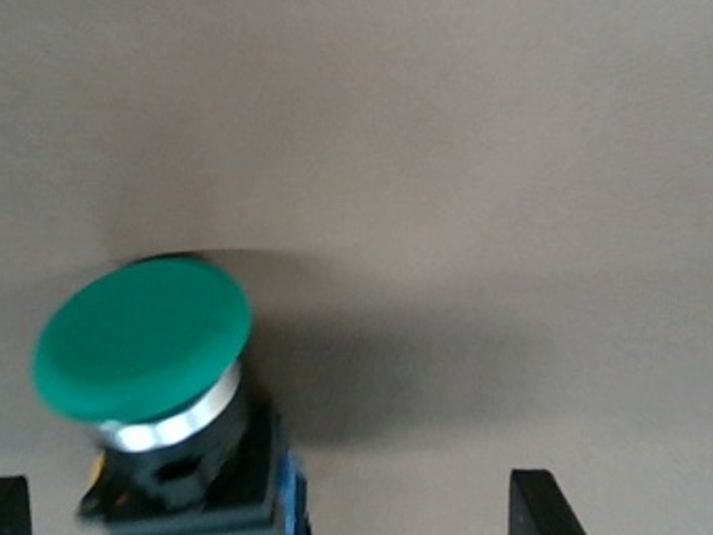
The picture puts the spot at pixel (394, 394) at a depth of 18.2 centimetres.
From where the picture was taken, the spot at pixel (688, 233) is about 16.2 centimetres away.
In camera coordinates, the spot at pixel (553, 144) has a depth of 15.0 centimetres.
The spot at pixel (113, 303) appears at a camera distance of 15.0 centimetres.
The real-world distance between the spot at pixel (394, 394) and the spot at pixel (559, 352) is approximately 3.6 centimetres.
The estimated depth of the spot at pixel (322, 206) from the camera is 15.5 centimetres.
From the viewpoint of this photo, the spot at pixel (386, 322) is 17.1 centimetres away.
